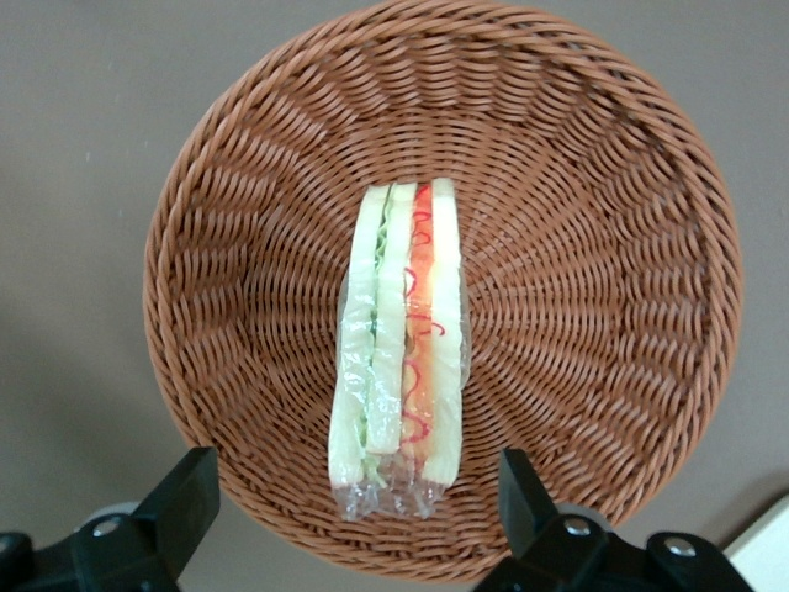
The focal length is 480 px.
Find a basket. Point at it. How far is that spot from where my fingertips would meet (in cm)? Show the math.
Where the fingertips would meet: pixel (362, 455), depth ≈ 16.3 cm
Basket: pixel (592, 247), depth ≈ 26.3 cm
Forward = object depth − fingertip depth = 26.3 − 16.3 = 10.0 cm
Right of the fingertips ≈ 11.9 cm
Down from the fingertips ≈ -8.3 cm
Total distance = √(forward² + right² + down²) = √(10.0² + 11.9² + (-8.3)²) = 17.6 cm
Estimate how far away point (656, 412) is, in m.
0.248
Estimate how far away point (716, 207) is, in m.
0.216
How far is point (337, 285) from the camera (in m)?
0.270
